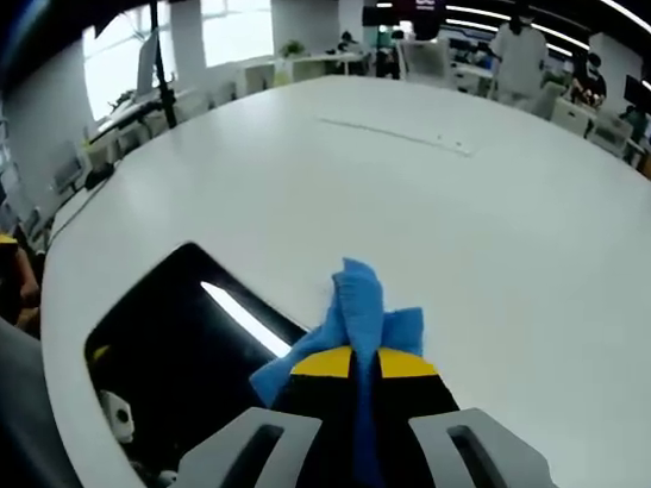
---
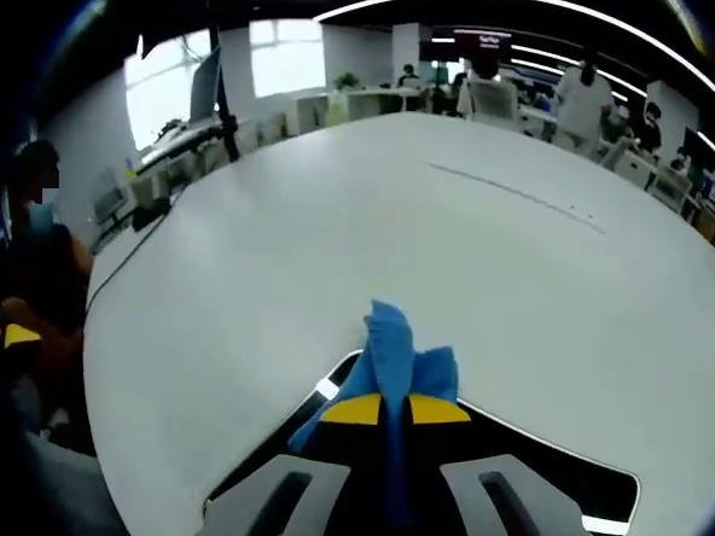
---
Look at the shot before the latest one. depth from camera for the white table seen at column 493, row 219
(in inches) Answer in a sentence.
The depth is 8.1 inches.
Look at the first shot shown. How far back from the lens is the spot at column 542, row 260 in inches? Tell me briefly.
About 6.4 inches.
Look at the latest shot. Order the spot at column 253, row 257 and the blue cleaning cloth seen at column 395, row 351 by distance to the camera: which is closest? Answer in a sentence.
The blue cleaning cloth seen at column 395, row 351 sits closer.
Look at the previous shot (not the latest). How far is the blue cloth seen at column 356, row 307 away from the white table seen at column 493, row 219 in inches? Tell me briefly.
Around 7.1 inches.
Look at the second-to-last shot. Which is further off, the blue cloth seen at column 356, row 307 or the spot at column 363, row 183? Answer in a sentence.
The spot at column 363, row 183, it's more distant.
